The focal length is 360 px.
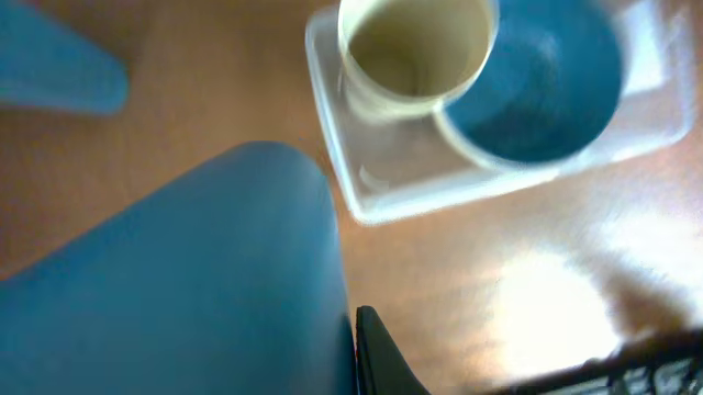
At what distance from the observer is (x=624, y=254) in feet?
1.409

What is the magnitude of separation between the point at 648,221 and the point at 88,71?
0.630m

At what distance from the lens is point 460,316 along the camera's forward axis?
0.432m

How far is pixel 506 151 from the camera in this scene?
37.1 cm

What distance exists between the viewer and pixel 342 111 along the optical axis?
0.406m

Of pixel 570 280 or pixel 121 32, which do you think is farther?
pixel 570 280

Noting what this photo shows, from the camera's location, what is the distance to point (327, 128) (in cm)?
31.9

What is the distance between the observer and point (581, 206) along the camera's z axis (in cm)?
42.3

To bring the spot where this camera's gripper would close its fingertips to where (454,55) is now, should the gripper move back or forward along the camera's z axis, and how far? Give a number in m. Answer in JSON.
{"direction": "forward", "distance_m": 0.159}

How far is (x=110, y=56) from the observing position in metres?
0.380

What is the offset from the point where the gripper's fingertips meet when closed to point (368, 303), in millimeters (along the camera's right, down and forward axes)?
(20, 93, 333)

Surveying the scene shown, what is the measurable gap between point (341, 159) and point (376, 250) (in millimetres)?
144

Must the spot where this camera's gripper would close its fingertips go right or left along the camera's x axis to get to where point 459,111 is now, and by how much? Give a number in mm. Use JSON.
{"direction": "right", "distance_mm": 115}

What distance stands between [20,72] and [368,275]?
1.195 ft

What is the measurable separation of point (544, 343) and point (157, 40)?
1.907 feet

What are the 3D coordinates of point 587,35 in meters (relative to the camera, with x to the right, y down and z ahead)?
(0.219, -0.152, 0.330)

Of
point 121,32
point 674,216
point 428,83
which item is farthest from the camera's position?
point 674,216

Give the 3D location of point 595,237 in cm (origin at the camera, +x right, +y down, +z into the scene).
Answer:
(29.3, 4.7, 42.7)

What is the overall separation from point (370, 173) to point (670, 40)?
37.7 cm

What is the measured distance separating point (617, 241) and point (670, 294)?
9.7cm

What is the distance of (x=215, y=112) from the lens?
40.5 cm

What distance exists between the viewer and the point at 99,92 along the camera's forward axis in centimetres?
35.6

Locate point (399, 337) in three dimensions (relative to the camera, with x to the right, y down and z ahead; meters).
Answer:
(0.056, 0.169, 0.433)

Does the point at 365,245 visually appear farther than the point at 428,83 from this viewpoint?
Yes

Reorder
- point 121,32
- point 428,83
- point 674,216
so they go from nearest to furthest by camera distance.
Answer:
point 428,83 → point 121,32 → point 674,216

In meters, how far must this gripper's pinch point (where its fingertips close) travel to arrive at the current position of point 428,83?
0.299

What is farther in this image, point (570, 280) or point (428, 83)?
point (570, 280)
